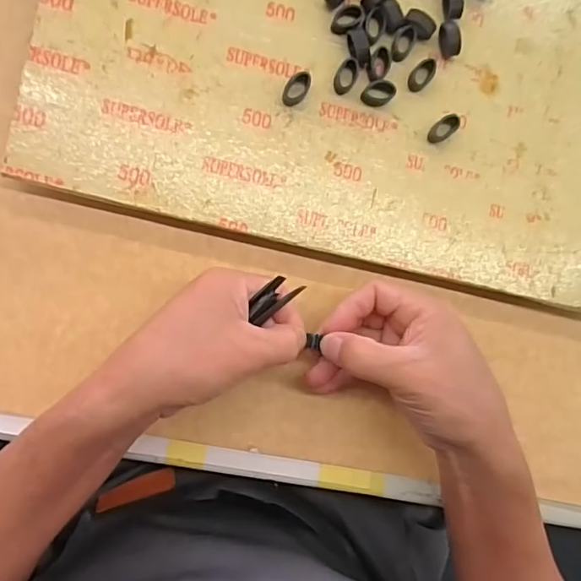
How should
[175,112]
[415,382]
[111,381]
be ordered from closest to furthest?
[111,381], [415,382], [175,112]

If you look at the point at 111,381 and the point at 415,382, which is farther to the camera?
the point at 415,382

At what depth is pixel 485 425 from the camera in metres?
0.278

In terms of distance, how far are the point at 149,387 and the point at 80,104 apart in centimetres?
17.9

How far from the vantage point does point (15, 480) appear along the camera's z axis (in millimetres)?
261

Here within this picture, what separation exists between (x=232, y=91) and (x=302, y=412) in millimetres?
215

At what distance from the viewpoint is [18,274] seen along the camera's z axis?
0.320 meters

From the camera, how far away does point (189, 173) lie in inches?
12.72

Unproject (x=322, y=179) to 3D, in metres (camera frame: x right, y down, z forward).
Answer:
(0.021, -0.073, 0.335)

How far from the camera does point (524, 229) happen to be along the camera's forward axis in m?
0.359

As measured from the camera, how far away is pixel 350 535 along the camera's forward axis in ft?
1.526

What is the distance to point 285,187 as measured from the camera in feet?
1.088

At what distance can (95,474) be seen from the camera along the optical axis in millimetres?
284

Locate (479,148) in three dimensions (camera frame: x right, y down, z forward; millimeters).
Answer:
(132, -99, 355)

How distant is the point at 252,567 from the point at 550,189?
31.8cm

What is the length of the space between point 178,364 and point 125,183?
0.420 feet

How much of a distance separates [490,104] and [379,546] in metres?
0.388

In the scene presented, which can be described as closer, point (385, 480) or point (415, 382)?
point (415, 382)

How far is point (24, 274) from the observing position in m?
0.322

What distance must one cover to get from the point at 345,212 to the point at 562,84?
0.623 feet

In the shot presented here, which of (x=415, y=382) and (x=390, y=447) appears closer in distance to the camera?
(x=415, y=382)

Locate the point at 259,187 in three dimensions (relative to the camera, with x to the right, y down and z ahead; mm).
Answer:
(-20, -66, 329)

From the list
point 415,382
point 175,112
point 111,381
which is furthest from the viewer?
point 175,112
